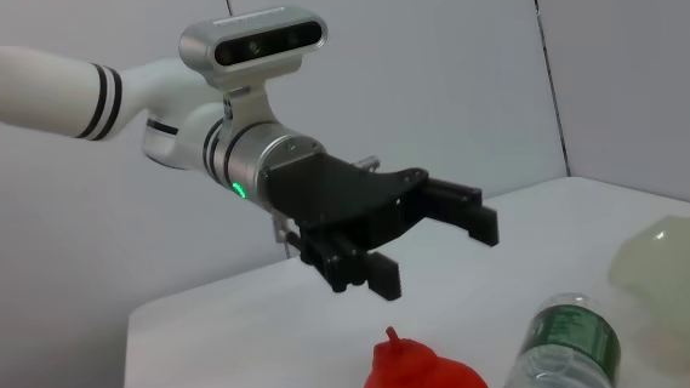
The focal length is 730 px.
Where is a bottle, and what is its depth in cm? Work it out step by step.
Location: (570, 349)
Edge pixels: (523, 344), (619, 344)
Size in pixels = 619 - 523 = 96 px
Real size: about 5.5 cm
Distance from the camera = focal length * real size / size in pixels = 730 * 5.5 / 96 = 41.8 cm
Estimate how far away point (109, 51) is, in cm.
84.0
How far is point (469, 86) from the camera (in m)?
0.968
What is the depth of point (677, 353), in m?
0.500
